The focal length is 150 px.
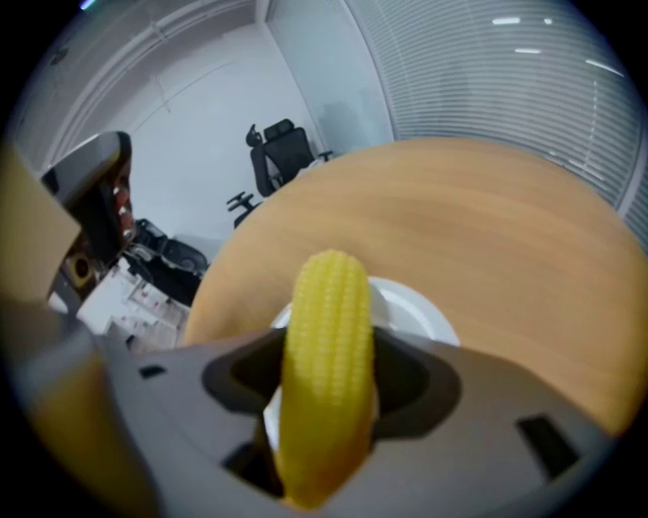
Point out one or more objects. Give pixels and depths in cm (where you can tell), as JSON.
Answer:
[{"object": "yellow corn cob", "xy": [327, 363]}, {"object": "plate", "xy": [415, 310], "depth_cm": 9.7}]

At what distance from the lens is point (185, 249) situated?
55.02 inches

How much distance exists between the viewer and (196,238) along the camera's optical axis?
5.472 feet

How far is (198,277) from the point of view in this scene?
156.2 cm

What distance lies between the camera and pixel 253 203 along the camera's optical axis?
69.10 inches

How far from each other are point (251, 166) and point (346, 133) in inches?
44.27

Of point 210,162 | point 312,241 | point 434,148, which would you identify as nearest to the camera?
point 312,241

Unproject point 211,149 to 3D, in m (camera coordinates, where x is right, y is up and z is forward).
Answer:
(-1.305, 1.179, 1.253)

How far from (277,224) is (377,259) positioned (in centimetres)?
22.7

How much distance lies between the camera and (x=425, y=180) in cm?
23.6

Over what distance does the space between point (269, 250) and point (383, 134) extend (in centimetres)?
119.8

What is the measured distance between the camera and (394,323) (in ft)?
0.32

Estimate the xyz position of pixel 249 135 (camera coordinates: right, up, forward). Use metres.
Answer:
(-0.728, 1.114, 1.113)

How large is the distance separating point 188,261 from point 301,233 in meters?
1.97

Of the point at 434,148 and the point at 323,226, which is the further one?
the point at 434,148

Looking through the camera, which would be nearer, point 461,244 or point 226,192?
point 461,244

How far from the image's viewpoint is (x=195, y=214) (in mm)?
1538

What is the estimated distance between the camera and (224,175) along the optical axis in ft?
4.81
